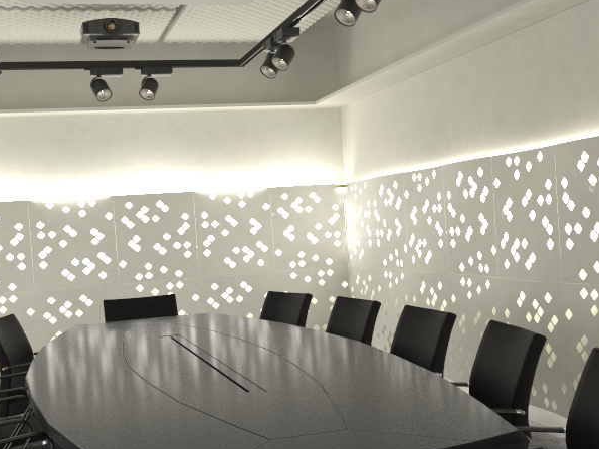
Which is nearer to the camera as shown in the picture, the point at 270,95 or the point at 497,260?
the point at 497,260

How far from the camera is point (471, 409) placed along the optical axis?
2087 millimetres

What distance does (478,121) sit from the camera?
501 cm

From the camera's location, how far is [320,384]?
2.54 meters

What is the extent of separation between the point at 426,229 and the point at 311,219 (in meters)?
1.54

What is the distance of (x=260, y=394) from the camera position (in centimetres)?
245

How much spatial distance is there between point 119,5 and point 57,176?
1.67m

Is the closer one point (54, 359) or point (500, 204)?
point (54, 359)

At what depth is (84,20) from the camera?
18.7 feet

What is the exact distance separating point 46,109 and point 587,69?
384 centimetres

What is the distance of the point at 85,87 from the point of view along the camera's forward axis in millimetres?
6631

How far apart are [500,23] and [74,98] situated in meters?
3.46

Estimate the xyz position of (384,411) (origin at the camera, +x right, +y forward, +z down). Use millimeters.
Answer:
(204, 2128, 449)

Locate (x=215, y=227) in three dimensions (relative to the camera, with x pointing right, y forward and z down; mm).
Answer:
(-635, 6747, 24)

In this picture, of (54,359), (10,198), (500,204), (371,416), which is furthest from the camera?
(10,198)

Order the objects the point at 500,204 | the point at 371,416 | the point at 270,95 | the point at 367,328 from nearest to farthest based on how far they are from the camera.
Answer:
the point at 371,416 → the point at 367,328 → the point at 500,204 → the point at 270,95

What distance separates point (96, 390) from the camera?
2.68m

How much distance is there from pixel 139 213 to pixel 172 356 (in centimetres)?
354

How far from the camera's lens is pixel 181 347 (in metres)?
3.57

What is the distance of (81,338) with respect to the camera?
411 centimetres

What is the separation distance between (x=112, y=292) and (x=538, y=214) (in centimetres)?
337

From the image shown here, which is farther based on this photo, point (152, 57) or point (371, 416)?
point (152, 57)

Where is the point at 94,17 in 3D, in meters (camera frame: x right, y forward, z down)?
(-1.28, 5.62, -1.29)
